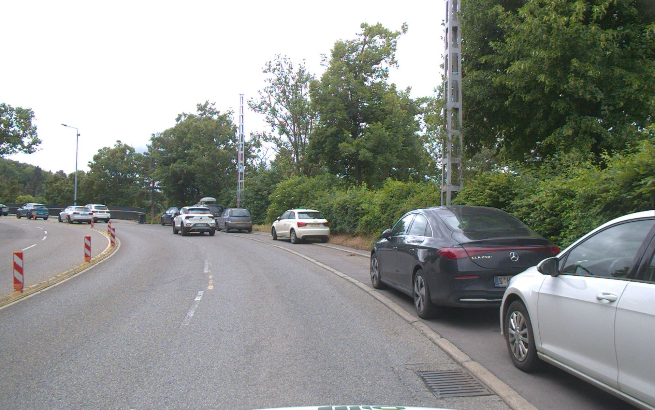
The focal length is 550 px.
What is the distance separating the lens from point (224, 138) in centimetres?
4217

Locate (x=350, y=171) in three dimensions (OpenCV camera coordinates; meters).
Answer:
(0.98, -1.57, 30.50)

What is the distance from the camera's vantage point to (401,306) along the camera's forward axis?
8.42 meters

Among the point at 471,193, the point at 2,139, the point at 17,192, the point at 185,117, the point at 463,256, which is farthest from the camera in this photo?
the point at 17,192

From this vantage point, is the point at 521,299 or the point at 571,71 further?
the point at 571,71

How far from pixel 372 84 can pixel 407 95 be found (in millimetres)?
2027

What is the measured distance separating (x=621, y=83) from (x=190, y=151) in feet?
113

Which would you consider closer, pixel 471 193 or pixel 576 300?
pixel 576 300

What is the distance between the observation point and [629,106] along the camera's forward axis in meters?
11.4

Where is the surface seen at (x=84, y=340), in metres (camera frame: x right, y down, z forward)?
(-2.90, 1.55, 6.43)

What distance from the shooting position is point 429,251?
7.37 meters

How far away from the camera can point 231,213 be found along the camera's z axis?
111 feet

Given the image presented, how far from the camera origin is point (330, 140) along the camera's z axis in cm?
2835

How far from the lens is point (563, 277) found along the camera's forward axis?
14.7ft

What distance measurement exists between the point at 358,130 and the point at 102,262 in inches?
666

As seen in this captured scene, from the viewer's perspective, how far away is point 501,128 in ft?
54.4

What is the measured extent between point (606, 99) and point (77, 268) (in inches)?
491

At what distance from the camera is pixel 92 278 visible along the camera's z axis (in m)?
12.1

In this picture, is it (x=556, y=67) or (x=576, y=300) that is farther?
(x=556, y=67)

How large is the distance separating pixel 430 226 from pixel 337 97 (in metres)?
24.5

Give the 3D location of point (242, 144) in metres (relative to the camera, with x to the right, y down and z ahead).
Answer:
(-6.42, -3.84, 39.02)

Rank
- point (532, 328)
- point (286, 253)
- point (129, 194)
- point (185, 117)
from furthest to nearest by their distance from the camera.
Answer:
1. point (129, 194)
2. point (185, 117)
3. point (286, 253)
4. point (532, 328)

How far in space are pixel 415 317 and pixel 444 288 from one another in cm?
85
